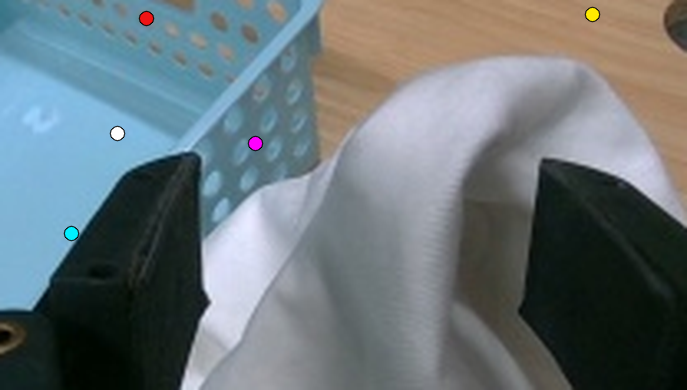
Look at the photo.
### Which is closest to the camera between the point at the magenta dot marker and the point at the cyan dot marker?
Going with the point at the magenta dot marker.

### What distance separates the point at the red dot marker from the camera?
11.6 inches from the camera.

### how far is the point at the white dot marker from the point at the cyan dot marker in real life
About 2.0 inches.

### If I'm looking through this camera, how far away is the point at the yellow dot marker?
The point at the yellow dot marker sits about 12.9 inches away.

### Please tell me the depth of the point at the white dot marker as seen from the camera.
The depth is 12.1 inches.

